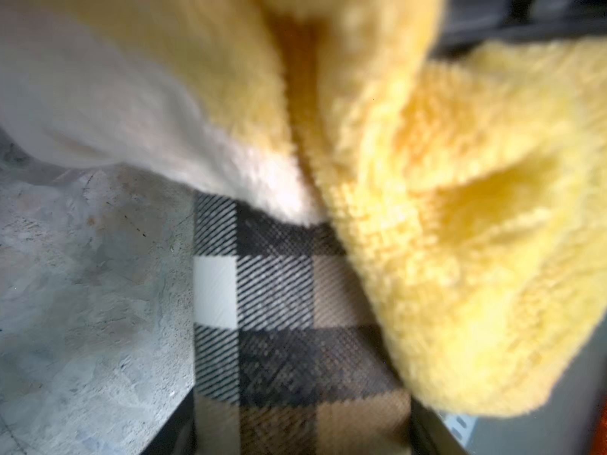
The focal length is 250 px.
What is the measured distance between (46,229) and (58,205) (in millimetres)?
14

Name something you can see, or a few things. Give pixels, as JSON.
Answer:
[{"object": "plaid eyeglass case", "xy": [290, 334]}]

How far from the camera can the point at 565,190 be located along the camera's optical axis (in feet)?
0.15

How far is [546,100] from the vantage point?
0.142ft

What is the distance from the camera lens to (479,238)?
0.05 metres

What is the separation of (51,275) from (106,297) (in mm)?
30

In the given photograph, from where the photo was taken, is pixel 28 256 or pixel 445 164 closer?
pixel 445 164

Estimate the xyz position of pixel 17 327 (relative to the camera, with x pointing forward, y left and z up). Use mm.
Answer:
(136, 155, -50)

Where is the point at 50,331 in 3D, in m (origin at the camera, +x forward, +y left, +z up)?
(0.140, 0.141, -0.054)

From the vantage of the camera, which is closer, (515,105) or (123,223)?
(515,105)

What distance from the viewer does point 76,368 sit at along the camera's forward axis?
14.1cm

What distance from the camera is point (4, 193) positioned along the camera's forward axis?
0.451ft

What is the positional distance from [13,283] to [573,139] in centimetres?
22.8

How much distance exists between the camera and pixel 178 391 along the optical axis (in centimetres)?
15.7

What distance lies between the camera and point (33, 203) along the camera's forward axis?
141 millimetres

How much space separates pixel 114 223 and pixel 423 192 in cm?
17.1

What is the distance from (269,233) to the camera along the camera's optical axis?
66 mm
